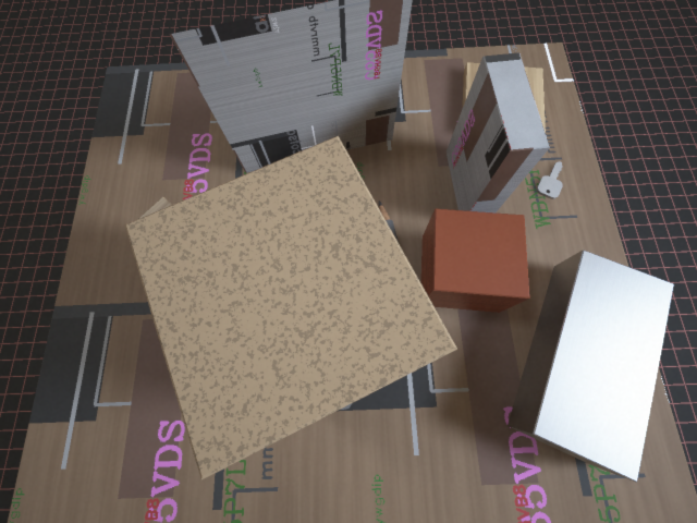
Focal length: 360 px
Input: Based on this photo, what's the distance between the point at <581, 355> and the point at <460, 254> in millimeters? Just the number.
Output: 111
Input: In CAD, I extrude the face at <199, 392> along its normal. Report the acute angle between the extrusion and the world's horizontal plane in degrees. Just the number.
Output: 90
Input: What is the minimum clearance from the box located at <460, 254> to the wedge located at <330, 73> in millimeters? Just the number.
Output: 111
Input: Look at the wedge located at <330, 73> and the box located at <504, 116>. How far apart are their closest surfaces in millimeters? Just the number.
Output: 56
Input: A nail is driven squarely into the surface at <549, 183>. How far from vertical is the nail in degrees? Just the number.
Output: 0
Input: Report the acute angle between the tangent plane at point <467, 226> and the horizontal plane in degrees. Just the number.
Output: 0
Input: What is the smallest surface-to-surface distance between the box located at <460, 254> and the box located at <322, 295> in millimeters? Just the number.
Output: 48
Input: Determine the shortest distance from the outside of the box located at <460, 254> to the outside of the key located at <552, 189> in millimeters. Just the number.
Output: 69
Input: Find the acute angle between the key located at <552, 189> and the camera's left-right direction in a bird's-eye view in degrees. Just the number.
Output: 61
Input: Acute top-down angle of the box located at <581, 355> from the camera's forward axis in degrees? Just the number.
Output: 29
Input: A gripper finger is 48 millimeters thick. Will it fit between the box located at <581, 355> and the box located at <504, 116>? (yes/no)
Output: Yes
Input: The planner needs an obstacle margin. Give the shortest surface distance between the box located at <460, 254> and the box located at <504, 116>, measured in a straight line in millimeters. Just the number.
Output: 16
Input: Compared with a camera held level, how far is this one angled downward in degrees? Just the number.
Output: 72
